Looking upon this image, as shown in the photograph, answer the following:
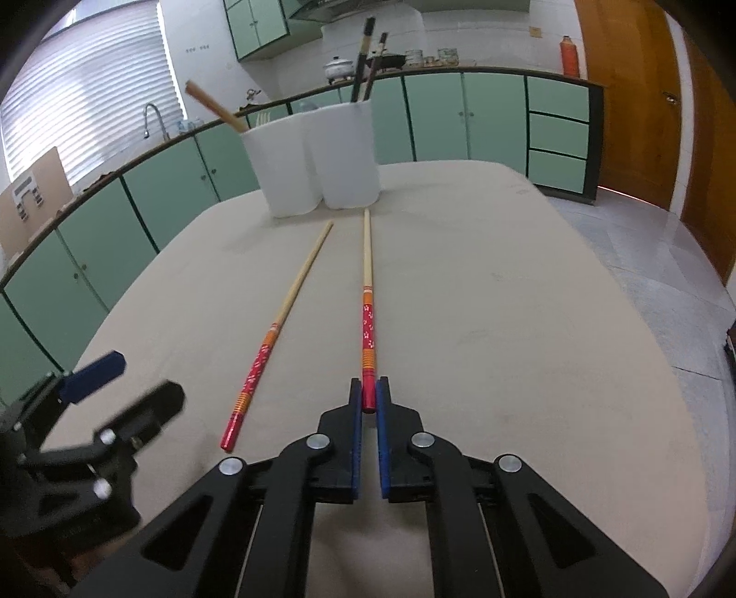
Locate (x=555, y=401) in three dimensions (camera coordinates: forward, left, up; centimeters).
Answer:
(11.0, -9.1, -4.3)

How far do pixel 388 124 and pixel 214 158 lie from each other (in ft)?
3.691

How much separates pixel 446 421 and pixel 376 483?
4.2 cm

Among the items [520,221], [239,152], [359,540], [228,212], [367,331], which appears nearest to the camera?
[359,540]

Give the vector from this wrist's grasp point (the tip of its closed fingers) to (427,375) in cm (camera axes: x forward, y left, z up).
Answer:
(0.9, -2.9, 0.5)

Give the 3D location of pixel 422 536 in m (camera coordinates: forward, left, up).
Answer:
(0.083, -0.021, -0.087)

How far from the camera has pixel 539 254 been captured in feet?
0.625

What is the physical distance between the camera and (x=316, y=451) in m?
0.075

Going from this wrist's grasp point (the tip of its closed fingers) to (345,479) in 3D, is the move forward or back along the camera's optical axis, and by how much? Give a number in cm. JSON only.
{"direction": "back", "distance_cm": 6.1}

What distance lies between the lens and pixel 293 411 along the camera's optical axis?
136 millimetres

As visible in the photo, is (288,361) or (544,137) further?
(544,137)

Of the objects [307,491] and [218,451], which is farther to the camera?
[218,451]

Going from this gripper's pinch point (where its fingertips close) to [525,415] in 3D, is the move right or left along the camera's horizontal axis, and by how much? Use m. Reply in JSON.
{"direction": "right", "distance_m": 0.072}

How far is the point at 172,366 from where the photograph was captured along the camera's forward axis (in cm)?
17.6

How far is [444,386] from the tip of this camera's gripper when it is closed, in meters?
0.036

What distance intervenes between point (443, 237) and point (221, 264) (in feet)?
0.756

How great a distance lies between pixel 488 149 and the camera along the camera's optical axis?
1.382m

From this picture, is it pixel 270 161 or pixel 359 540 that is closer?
pixel 359 540

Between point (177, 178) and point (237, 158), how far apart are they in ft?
1.466

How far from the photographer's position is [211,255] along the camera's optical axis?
304 mm

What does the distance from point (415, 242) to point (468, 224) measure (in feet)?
0.186

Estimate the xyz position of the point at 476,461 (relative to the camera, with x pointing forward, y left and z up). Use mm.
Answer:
(74, -33, -46)

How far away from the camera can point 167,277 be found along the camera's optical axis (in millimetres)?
294

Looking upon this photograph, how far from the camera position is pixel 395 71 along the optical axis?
4.115 ft

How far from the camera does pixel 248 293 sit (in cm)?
22.2

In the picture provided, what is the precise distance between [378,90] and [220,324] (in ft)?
6.131

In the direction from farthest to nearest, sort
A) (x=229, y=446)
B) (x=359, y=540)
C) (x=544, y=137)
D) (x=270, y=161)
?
1. (x=544, y=137)
2. (x=270, y=161)
3. (x=229, y=446)
4. (x=359, y=540)
